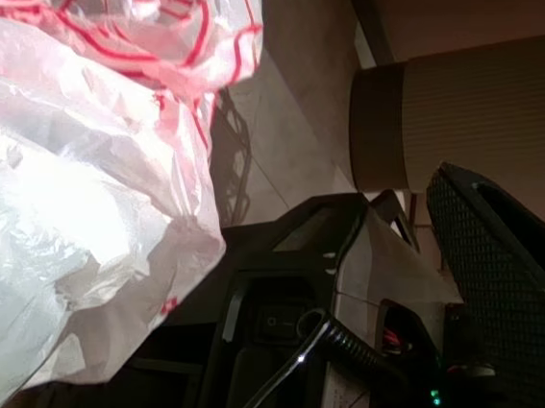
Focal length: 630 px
the spot at pixel (x=436, y=121) range from camera: 1111 mm
the spot at pixel (x=396, y=90) range from camera: 1142 mm
the spot at pixel (x=509, y=169) range from camera: 1095 mm
the spot at pixel (x=331, y=44) range from camera: 1093 mm
the spot at pixel (x=391, y=49) range from camera: 1277 mm
